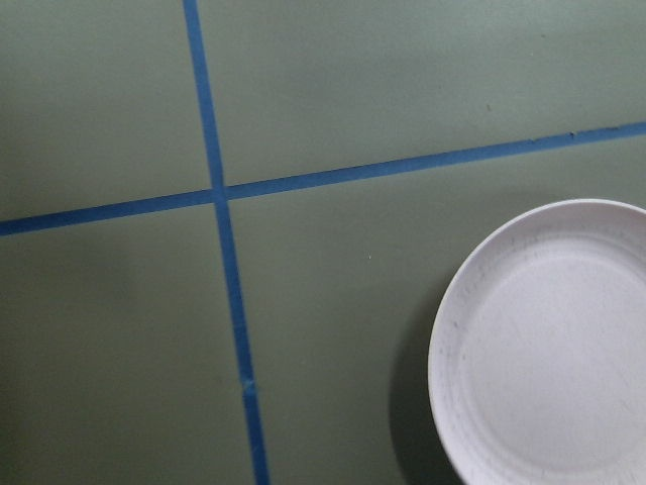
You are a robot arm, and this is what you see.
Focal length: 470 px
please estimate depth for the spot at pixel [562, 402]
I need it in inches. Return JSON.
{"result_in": 13.2}
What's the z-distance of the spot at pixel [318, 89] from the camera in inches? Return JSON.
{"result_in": 13.5}
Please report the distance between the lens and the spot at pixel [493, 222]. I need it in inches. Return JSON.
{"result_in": 13.7}
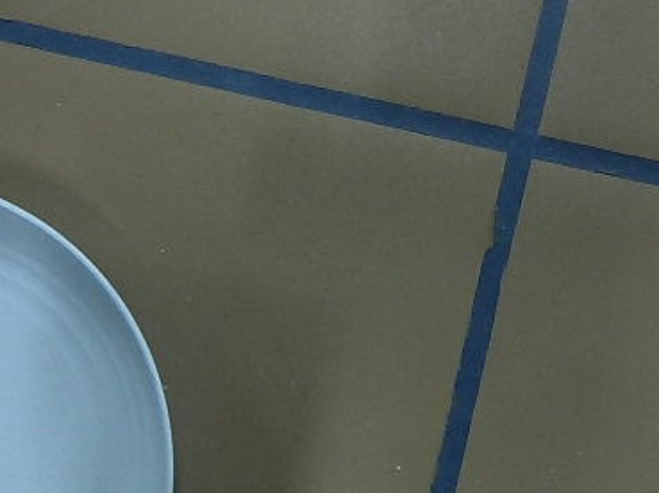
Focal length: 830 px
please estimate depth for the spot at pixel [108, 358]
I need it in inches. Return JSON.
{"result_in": 13.1}
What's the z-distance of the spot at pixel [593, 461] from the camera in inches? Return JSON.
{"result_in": 13.1}
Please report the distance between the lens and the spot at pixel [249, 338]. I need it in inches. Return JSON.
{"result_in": 13.4}
